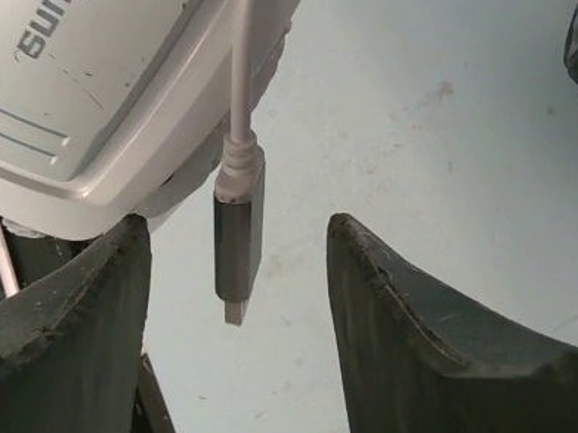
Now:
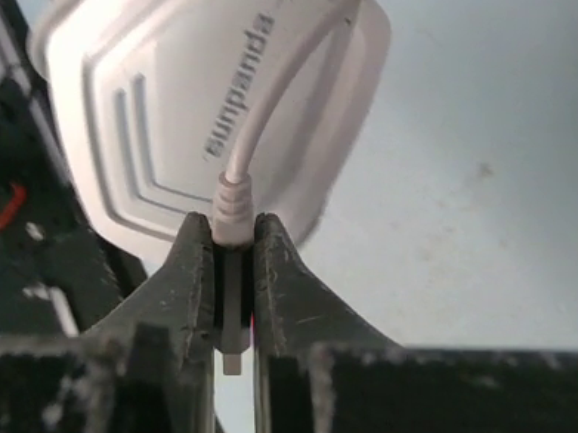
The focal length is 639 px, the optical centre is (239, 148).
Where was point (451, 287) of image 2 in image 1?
[390, 205]
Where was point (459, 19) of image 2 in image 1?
out of view
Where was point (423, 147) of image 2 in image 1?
[386, 55]
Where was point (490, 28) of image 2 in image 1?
out of view
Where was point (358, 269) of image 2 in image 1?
[297, 174]
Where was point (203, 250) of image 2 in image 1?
on the gripper
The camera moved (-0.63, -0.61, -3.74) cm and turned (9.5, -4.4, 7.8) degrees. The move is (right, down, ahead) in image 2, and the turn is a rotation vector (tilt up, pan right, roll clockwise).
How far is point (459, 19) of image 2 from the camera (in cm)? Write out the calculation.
Same point in image 1: out of view, so can't triangulate
Depth ≈ 53.4 cm
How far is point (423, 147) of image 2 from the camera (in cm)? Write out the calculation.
Same point in image 1: (386, 55)
Lens distortion: small
With the camera's turn undone = (386, 55) rotated by (-9.5, 4.4, -7.8) degrees = (429, 138)
Parallax in y = 138 - 147 = -9 px, too small to triangulate
Depth ≈ 50.0 cm
